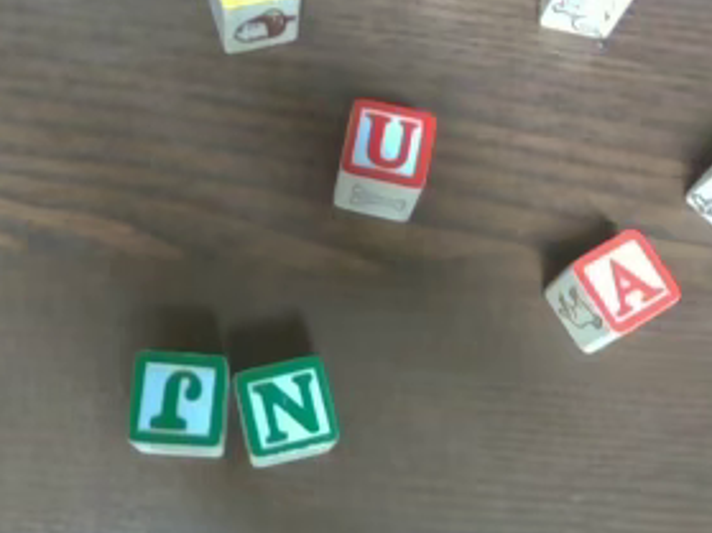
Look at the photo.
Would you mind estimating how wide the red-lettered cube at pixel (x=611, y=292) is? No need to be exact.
4 cm
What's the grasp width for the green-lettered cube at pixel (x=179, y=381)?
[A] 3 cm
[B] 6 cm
[A]
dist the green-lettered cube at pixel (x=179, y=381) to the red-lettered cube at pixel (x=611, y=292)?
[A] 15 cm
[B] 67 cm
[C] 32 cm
[A]
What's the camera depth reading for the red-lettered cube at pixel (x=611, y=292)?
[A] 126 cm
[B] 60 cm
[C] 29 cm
[C]
